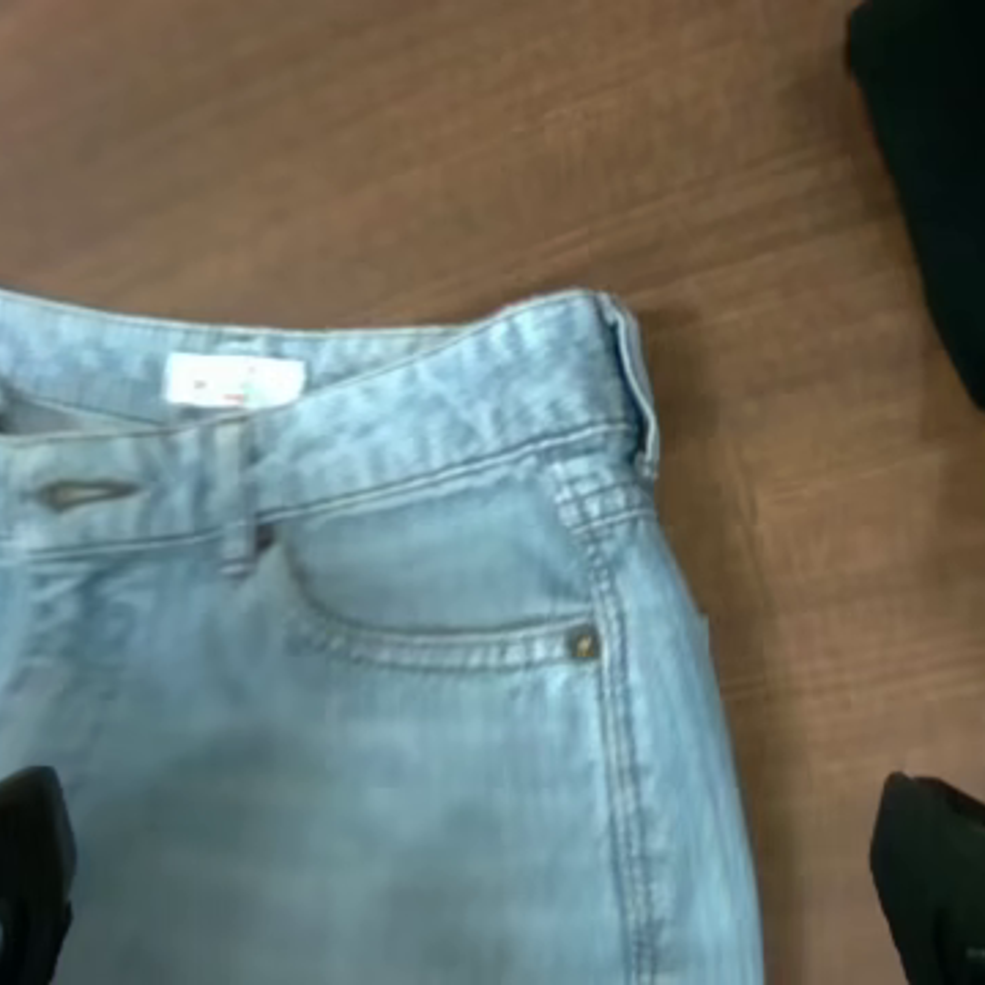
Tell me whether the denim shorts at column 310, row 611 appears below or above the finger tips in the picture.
The denim shorts at column 310, row 611 appears above the finger tips in the picture.
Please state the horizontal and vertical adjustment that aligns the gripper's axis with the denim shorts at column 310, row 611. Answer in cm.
Shift 6 cm left and 7 cm down.
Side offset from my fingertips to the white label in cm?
Something like 10 cm left.
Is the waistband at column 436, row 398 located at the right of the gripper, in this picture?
No
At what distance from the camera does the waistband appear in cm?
I'd estimate 26 cm.
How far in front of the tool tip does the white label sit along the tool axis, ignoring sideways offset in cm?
Looks like 22 cm.
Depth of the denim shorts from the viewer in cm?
27 cm or so.
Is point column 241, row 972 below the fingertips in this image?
Yes.
